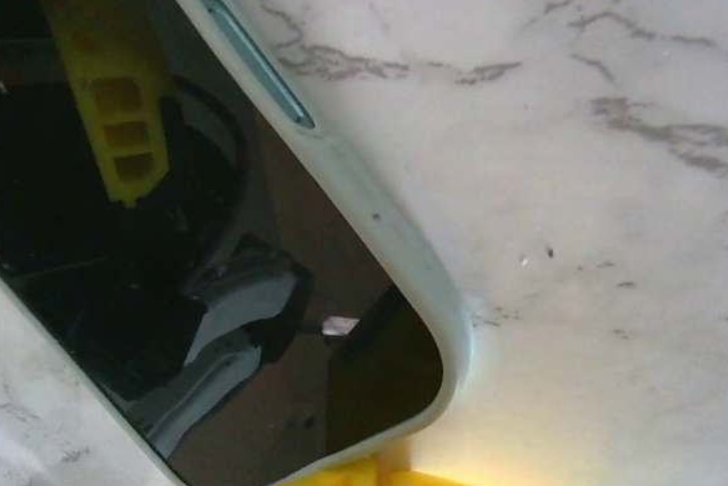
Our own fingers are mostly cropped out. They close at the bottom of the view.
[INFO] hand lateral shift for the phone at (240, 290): 1 inch to the left
